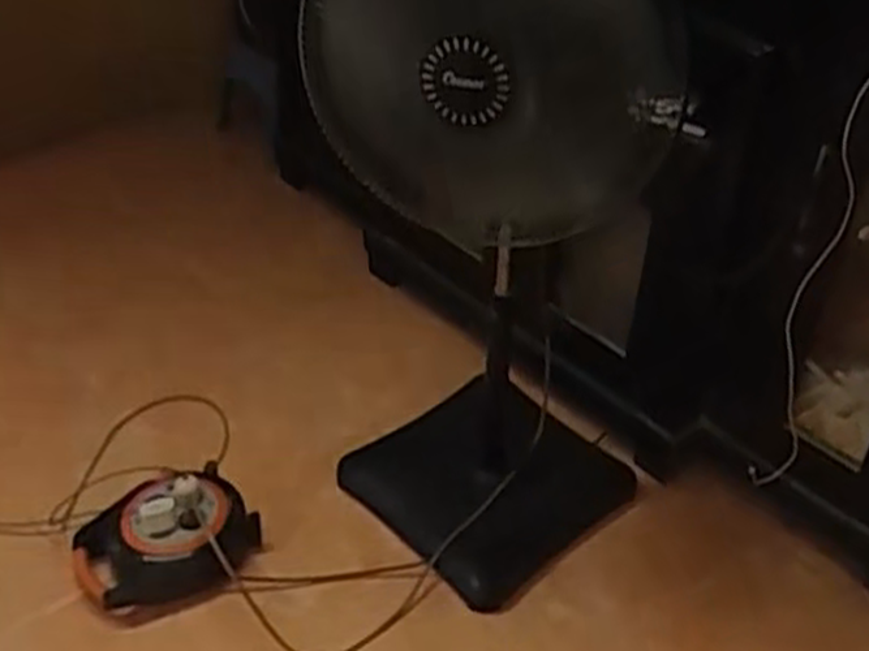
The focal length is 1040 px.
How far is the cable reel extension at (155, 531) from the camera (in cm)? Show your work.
Opposite edges: (86, 596), (256, 511)
Actual size ≈ 26.7 cm
Size in the image = √((256 - 86)² + (596 - 511)²) = 190 px
Depth = focal length × actual size / size in the image = 1040 × 26.7 / 190 = 146.1 cm
